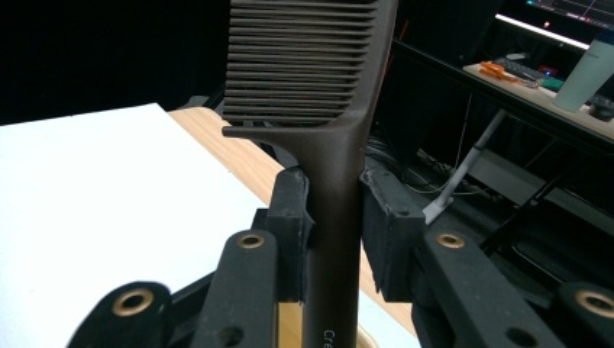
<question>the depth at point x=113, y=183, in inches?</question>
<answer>14.1 inches.</answer>
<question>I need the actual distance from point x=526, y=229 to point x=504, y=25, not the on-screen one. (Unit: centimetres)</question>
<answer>90.3 centimetres.</answer>
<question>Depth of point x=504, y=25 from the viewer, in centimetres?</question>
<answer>130.8 centimetres.</answer>
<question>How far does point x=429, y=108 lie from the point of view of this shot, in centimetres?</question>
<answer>145.1 centimetres.</answer>
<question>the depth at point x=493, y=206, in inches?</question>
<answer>68.5 inches.</answer>
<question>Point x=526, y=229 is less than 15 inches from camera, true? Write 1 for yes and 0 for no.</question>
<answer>0</answer>
